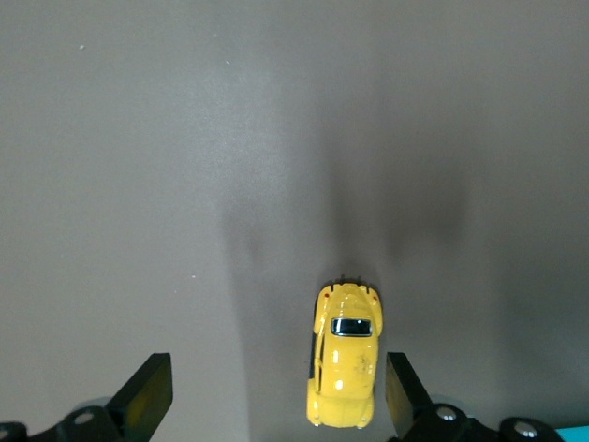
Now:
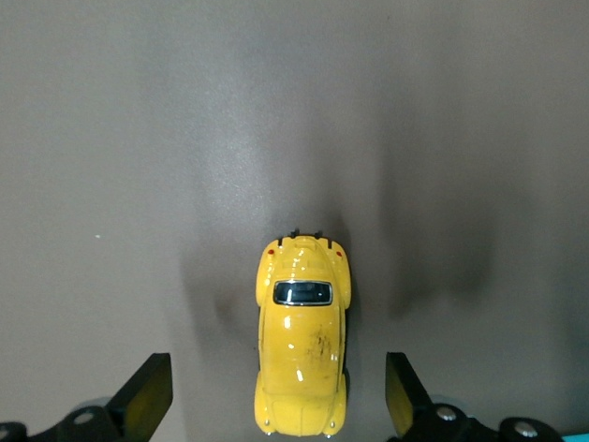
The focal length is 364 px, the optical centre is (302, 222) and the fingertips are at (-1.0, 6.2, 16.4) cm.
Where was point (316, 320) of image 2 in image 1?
[360, 346]
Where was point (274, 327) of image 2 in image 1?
[329, 350]
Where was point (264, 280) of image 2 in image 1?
[321, 315]
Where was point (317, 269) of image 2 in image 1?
[360, 310]
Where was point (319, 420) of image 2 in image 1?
[355, 416]
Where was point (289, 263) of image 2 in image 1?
[340, 305]
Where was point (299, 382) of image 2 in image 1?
[346, 389]
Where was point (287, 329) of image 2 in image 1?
[339, 352]
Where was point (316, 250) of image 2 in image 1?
[358, 295]
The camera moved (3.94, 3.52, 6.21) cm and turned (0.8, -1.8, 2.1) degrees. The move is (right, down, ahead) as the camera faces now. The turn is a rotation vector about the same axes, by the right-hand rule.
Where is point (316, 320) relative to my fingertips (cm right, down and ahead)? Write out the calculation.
Same point in image 1: (360, 346)
Lens distortion: small
With the camera's turn undone = (360, 346) rotated by (-0.8, 1.8, -2.1) degrees = (377, 350)
Shift in x = 377 - 316 = 61 px
Pixels from centre = 377 - 302 = 75 px
Depth = (focal length * move right - pixels from centre * move ahead) / shift = (364 * 3.94 - 75 * 6.21) / 61 = (1434.16 - 465.75) / 61 = 968.41 / 61 = 15.9 cm
Right of the camera = (x - centre x) * depth / focal length = (316 - 302) * 15.9 / 364 = 0.6 cm
Down from the camera = (y - centre y) * depth / focal length = (320 - 222) * 15.9 / 364 = 4.3 cm
From the fingertips = (right, down, depth) - fingertips = (0.6, 4.3, 15.9) - (-1.0, 6.2, 16.4) = (1.6, -1.9, -0.5) cm
If I closed now, would that point be between the fingertips? no
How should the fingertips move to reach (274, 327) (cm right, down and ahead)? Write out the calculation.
Same point in image 1: (329, 350)
Lens distortion: small
With the camera's turn undone = (329, 350) rotated by (-0.8, 1.8, -2.1) degrees = (346, 355)
Shift in x = 346 - 274 = 72 px
Pixels from centre = 346 - 302 = 44 px
Depth = (focal length * move right - pixels from centre * move ahead) / shift = (364 * 3.94 - 44 * 6.21) / 72 = (1434.16 - 273.24) / 72 = 1160.92 / 72 = 16.1 cm
Right of the camera = (x - centre x) * depth / focal length = (274 - 302) * 16.1 / 364 = -1.2 cm
Down from the camera = (y - centre y) * depth / focal length = (327 - 222) * 16.1 / 364 = 4.6 cm
From the fingertips = (right, down, depth) - fingertips = (-1.2, 4.6, 16.1) - (-1.0, 6.2, 16.4) = (-0.2, -1.6, -0.3) cm
If I closed now, would that point be between the fingertips? maybe
